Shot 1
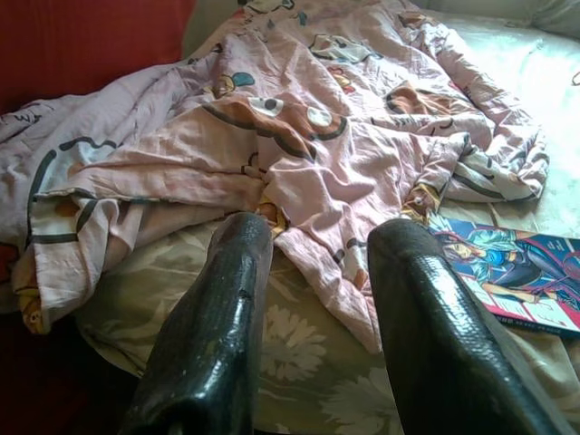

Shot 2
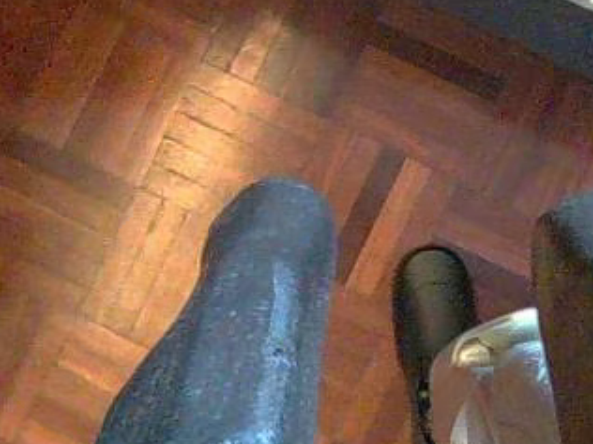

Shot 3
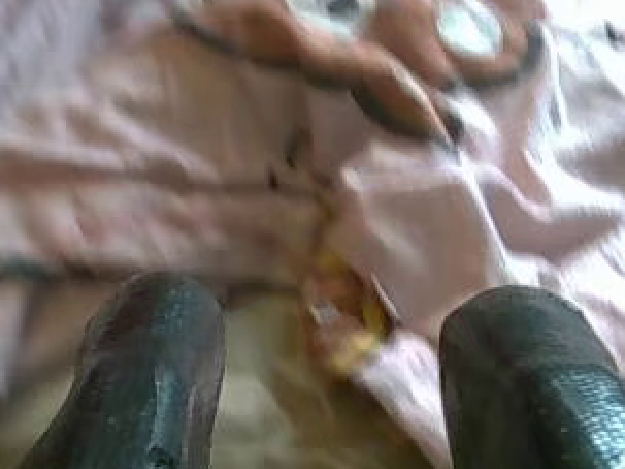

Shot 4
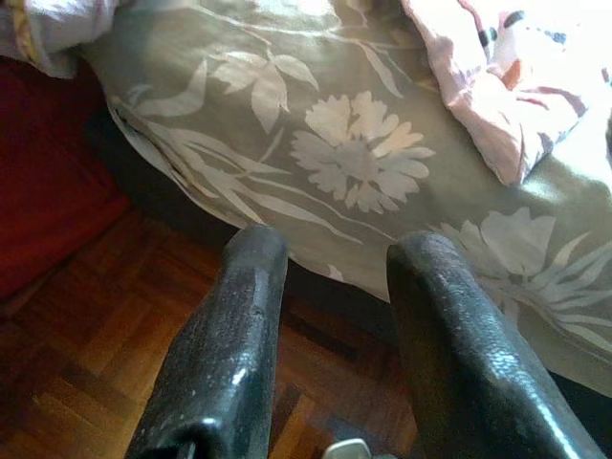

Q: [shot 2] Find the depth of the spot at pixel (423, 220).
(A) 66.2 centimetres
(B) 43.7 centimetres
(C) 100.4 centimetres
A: (A) 66.2 centimetres
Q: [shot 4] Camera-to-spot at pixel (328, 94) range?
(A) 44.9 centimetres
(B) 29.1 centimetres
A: (B) 29.1 centimetres
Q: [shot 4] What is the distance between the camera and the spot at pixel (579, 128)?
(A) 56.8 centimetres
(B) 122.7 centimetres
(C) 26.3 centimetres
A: (C) 26.3 centimetres
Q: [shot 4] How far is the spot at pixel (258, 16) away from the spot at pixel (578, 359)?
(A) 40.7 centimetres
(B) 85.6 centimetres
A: (A) 40.7 centimetres
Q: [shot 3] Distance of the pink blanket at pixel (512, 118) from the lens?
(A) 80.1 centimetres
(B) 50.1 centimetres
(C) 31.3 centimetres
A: (B) 50.1 centimetres
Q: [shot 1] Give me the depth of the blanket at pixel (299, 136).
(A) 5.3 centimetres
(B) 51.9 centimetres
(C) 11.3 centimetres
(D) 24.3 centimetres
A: (B) 51.9 centimetres
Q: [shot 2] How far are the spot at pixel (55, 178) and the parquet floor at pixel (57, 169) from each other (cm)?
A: 0.9 centimetres
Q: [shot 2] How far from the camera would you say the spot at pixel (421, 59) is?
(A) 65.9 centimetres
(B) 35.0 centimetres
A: (A) 65.9 centimetres
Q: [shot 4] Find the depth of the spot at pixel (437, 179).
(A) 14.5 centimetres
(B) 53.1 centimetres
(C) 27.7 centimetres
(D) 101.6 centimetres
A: (C) 27.7 centimetres
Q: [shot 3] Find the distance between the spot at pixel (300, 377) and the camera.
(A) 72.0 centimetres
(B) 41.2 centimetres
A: (B) 41.2 centimetres
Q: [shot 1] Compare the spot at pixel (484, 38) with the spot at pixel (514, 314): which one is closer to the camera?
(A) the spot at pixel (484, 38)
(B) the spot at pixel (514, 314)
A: (B) the spot at pixel (514, 314)
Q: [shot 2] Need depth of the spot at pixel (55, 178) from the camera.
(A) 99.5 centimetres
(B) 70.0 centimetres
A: (B) 70.0 centimetres
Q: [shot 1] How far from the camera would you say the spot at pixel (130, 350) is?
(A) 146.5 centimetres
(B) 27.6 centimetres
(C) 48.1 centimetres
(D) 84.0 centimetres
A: (C) 48.1 centimetres
